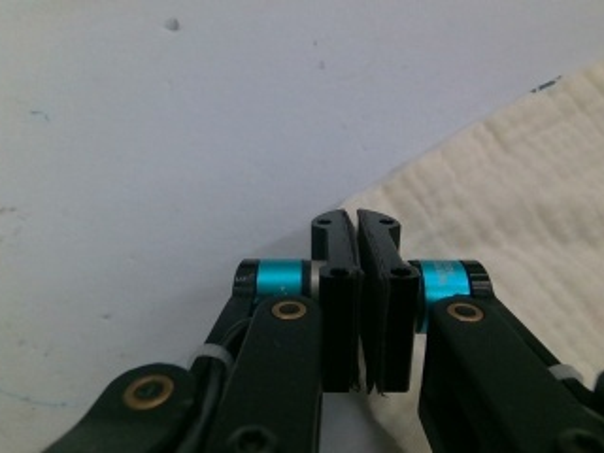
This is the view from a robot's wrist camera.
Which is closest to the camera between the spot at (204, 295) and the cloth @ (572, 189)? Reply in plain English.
The spot at (204, 295) is closer.

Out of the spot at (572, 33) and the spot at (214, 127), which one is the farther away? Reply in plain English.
The spot at (572, 33) sits farther back.

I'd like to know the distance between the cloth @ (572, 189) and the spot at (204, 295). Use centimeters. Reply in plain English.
Roughly 12.7 cm in a straight line.

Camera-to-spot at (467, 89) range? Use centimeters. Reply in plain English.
About 15.7 cm from the camera.

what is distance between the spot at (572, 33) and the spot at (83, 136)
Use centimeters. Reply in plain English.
Just about 20.6 cm.

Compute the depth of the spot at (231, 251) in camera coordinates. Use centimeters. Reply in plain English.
It's about 11.8 cm away.

